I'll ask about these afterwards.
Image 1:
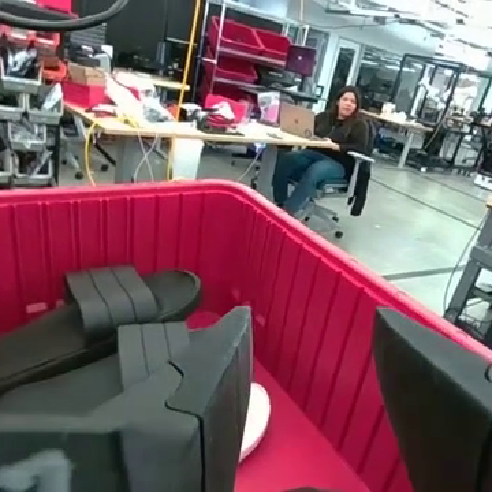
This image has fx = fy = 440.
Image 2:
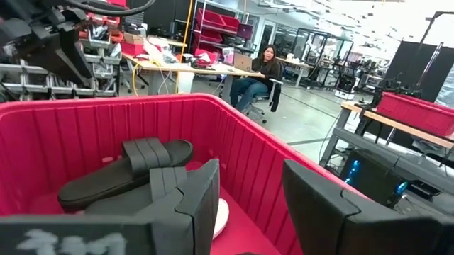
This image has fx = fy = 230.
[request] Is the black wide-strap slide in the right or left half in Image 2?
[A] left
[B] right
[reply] A
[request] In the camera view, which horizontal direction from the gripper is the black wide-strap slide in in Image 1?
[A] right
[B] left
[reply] B
